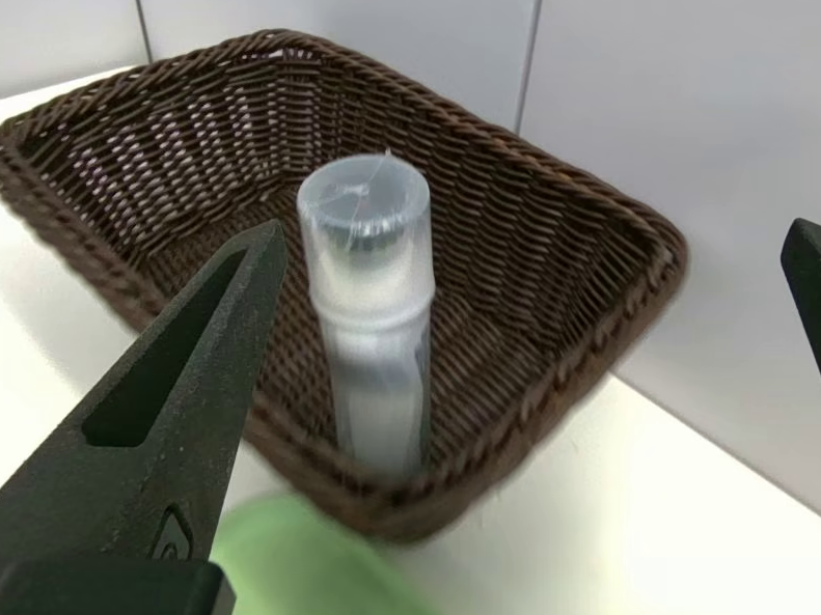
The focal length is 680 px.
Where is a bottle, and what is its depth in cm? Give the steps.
Pixel: (370, 309)
Opposite edges: (320, 328), (430, 315)
Apparent size = sqrt((430 - 320)**2 + (328 - 315)**2) = 111 px
Real size ~ 3.5 cm
Distance = focal length * real size / apparent size = 680 * 3.5 / 111 = 21.4 cm
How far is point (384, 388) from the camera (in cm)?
23.1
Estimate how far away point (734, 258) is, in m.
0.293
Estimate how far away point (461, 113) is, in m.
0.355
